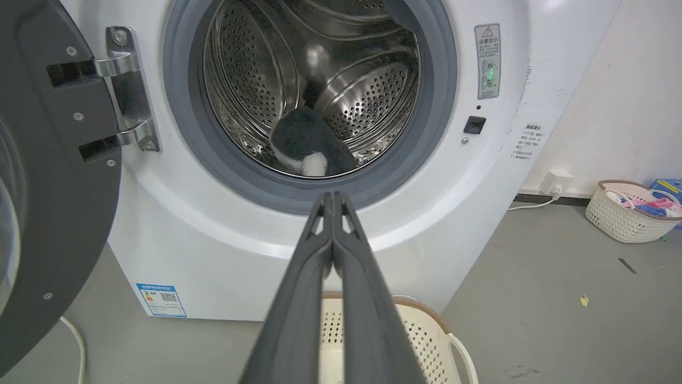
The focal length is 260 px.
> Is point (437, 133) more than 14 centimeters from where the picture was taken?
yep
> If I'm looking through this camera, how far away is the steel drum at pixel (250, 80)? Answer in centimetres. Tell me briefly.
The steel drum at pixel (250, 80) sits about 63.8 centimeters away.
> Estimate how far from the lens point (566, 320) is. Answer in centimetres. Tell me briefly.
It's roughly 64.5 centimeters from the lens.
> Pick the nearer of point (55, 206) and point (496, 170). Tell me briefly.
Going with point (55, 206).
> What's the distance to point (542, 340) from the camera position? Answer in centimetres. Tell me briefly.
Close to 59.6 centimeters.
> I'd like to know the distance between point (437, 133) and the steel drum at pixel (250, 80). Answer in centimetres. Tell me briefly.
They're about 49.7 centimeters apart.
